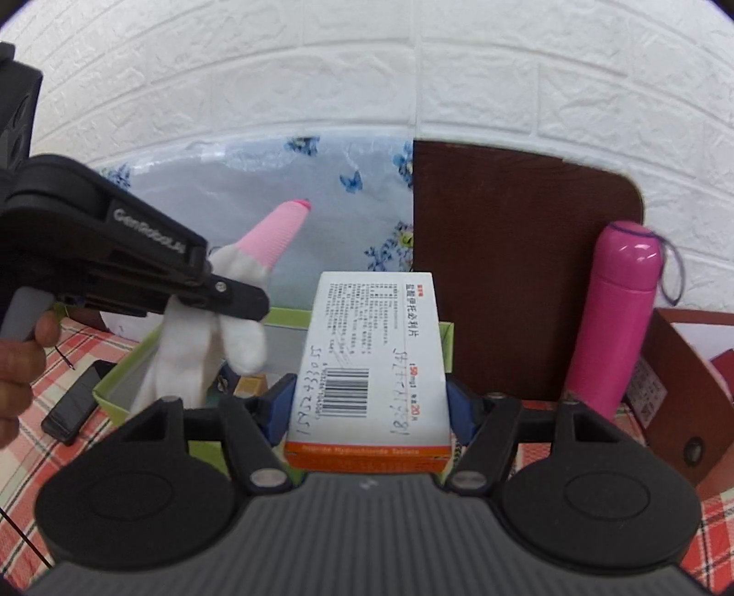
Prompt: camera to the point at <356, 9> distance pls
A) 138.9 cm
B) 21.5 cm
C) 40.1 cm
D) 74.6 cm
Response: B

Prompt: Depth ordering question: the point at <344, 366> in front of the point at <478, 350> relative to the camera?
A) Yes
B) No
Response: A

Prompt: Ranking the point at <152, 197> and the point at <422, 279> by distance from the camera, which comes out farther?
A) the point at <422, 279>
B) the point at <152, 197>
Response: B

